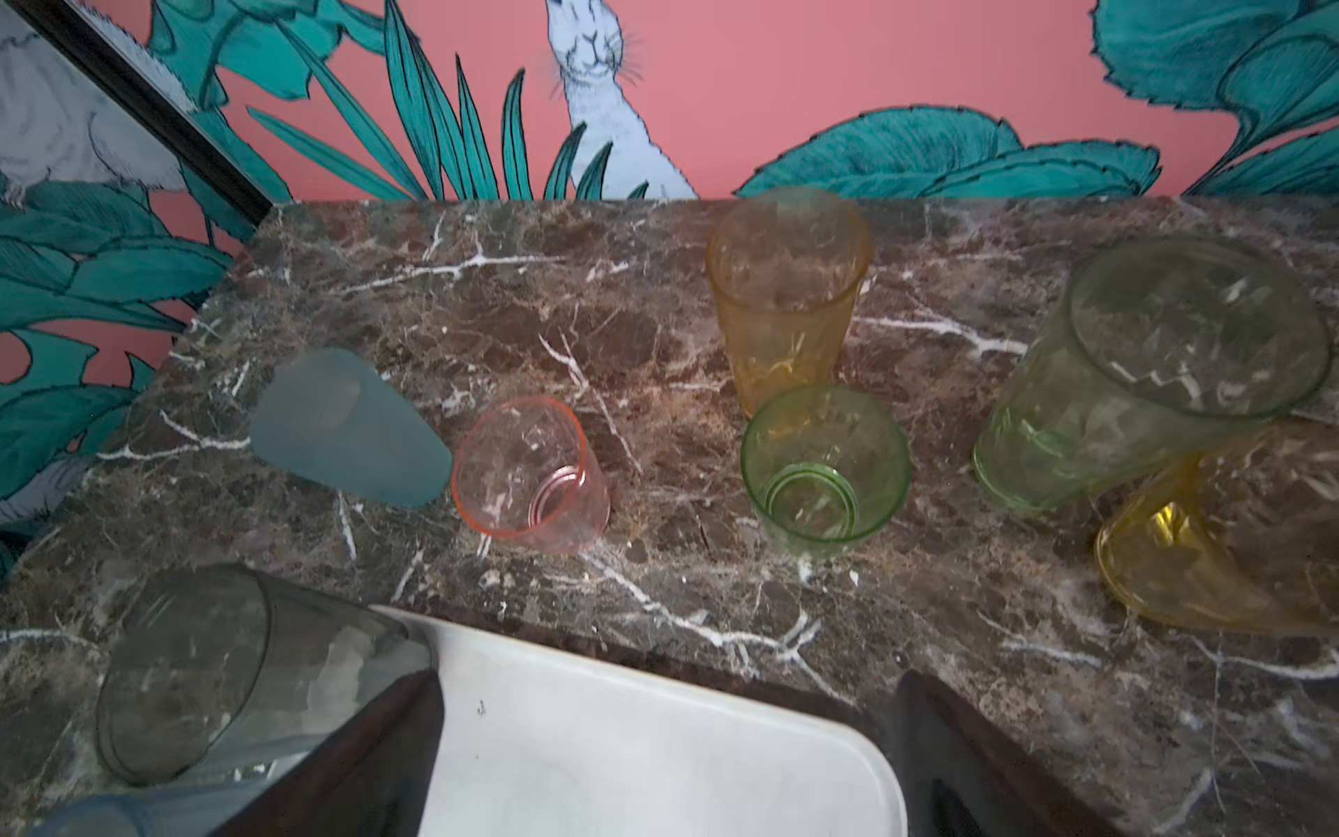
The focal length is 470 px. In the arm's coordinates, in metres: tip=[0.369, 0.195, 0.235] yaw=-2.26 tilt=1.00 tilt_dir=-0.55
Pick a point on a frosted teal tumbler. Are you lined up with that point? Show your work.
Frosted teal tumbler: at (337, 428)
Where the gripper would land if it went straight down: (734, 711)
Error right in the picture ≈ -0.220 m
Error up in the picture ≈ 0.141 m
Picture right, in the arm's axes = (cos(yaw), sin(yaw)) = (cos(-2.26), sin(-2.26)) = (-0.636, -0.772)
Picture up, in the arm's axes = (-sin(yaw), cos(yaw)) = (0.772, -0.636)
Move = error right × picture right + error up × picture up = -0.220 × (-0.636, -0.772) + 0.141 × (0.772, -0.636) = (0.249, 0.080) m
New position = tip + move = (0.369, 0.195) + (0.249, 0.080) = (0.618, 0.275) m
Distance to move = √(0.249² + 0.080²) = 0.262 m
Lined up (within 0.02 m)? 0.262 ≥ 0.02, so no
